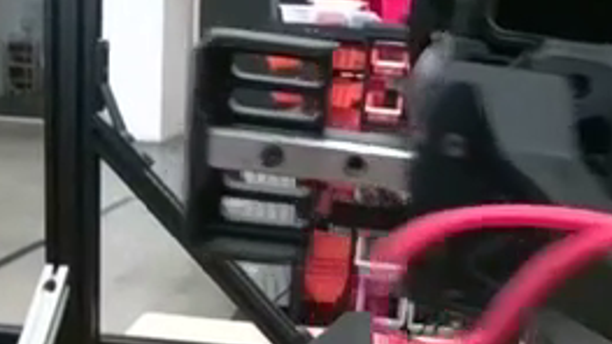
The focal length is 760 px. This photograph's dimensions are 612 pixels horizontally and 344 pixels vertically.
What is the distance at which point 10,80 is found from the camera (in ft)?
17.102

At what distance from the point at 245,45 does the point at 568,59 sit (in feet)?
0.269

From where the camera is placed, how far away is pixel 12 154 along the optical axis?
548.8 centimetres

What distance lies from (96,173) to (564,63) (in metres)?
0.513

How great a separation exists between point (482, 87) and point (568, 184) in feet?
0.103

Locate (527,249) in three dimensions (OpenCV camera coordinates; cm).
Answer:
(4.6, 1.6, 15.2)

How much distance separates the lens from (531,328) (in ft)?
0.320

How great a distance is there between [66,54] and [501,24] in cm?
48.2

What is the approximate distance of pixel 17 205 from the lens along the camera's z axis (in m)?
4.317

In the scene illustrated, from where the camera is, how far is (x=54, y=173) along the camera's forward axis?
2.071 feet

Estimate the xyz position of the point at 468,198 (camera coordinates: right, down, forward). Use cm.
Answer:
(3.8, 0.6, 17.2)

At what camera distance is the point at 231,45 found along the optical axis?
18.2cm

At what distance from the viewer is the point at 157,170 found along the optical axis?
639 mm

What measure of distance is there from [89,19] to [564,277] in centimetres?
54.7

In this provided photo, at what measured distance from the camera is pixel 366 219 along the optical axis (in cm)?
20.0

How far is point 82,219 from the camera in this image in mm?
638

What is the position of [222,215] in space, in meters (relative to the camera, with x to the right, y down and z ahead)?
(-0.022, 0.012, 0.203)
